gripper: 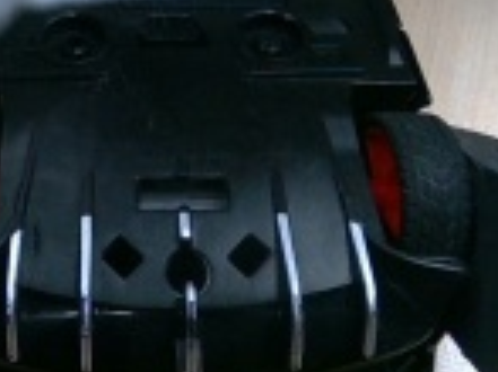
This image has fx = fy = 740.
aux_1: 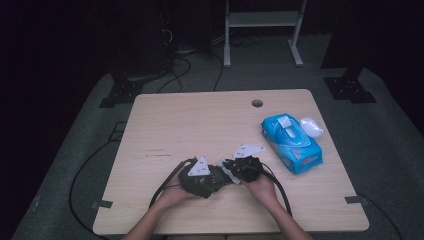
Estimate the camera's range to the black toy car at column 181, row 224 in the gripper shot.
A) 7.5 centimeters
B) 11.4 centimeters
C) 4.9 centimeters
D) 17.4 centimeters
A)

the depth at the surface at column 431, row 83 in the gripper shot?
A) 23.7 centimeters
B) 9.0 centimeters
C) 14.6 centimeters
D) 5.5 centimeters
C)

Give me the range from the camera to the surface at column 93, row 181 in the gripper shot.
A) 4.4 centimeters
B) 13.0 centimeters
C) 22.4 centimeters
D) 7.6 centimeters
D)

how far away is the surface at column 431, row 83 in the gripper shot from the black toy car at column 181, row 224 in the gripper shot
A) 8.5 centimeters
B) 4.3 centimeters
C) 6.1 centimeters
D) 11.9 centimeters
A)

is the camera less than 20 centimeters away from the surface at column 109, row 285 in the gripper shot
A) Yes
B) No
A)

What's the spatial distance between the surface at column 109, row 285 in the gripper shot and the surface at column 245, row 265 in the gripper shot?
1.3 centimeters

